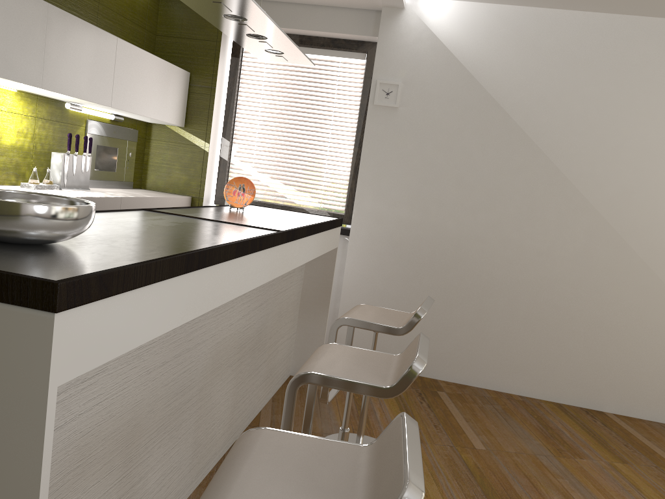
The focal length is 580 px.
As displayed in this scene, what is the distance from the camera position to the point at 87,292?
1.07 m

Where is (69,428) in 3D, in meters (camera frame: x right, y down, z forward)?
(-0.66, 0.45, 1.46)

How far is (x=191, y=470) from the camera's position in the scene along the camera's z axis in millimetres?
2374

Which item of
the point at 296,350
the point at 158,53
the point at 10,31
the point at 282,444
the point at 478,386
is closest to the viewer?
the point at 282,444

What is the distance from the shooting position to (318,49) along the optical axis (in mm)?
4588

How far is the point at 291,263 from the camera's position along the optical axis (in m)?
2.65

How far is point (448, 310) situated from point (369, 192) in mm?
1062

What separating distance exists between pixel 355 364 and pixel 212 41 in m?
3.41

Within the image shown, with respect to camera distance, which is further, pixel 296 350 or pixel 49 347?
pixel 296 350

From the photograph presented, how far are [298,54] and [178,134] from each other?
2.03 meters

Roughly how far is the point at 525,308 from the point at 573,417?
81 centimetres

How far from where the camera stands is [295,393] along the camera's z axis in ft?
6.27

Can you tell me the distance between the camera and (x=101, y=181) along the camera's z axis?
419 cm

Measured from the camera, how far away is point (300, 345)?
3.97m

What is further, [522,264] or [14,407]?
[522,264]

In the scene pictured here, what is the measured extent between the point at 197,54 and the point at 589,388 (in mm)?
3919

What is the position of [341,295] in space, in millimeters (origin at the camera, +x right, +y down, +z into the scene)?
(73, 358, 4442)

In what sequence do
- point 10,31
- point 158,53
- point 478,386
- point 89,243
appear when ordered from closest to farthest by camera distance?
point 89,243
point 10,31
point 478,386
point 158,53

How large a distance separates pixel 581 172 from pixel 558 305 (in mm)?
955

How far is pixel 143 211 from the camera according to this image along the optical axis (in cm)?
247

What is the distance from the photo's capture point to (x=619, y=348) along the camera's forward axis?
4104 millimetres

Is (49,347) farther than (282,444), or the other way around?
(282,444)

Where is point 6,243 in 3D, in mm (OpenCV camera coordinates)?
(-731, -12, 1293)
